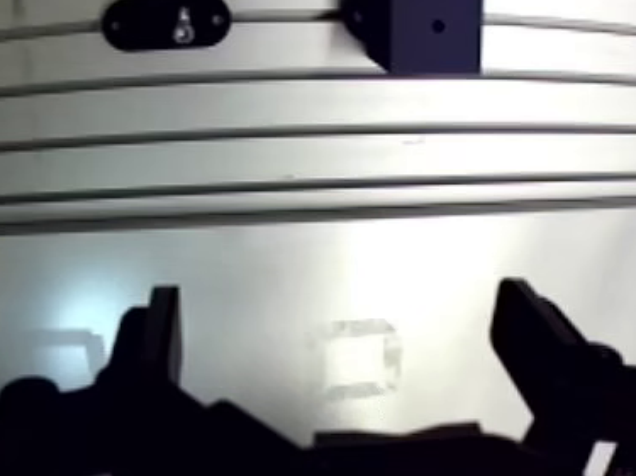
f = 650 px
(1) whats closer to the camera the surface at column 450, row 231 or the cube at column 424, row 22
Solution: cube at column 424, row 22
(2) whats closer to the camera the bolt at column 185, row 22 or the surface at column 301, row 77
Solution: bolt at column 185, row 22
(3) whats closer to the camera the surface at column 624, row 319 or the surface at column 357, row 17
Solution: surface at column 357, row 17
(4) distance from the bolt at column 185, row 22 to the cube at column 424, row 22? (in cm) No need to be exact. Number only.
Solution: 18
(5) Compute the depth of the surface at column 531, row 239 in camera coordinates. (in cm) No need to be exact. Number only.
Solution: 63
